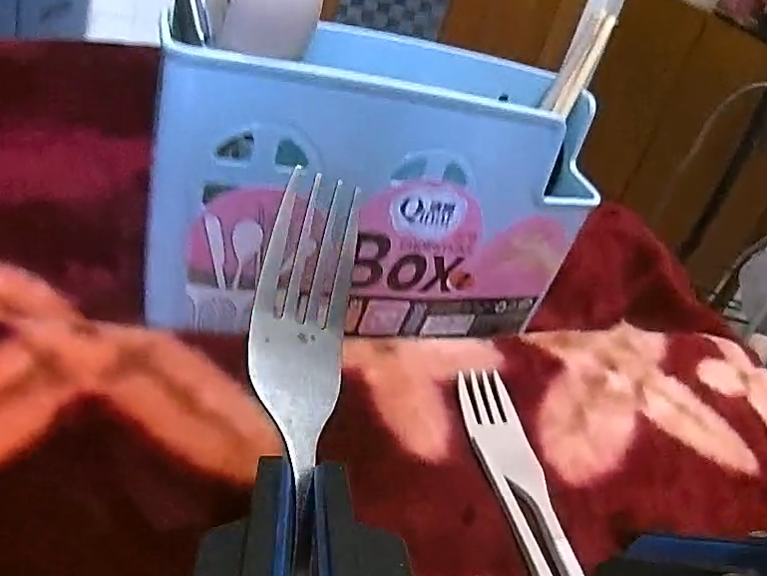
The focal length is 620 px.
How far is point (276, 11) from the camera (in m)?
0.17
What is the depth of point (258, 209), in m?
0.21
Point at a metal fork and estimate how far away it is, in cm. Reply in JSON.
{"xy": [296, 338], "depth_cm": 13.7}
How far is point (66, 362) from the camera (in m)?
0.21
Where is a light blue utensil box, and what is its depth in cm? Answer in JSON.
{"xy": [479, 199], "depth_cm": 22.5}
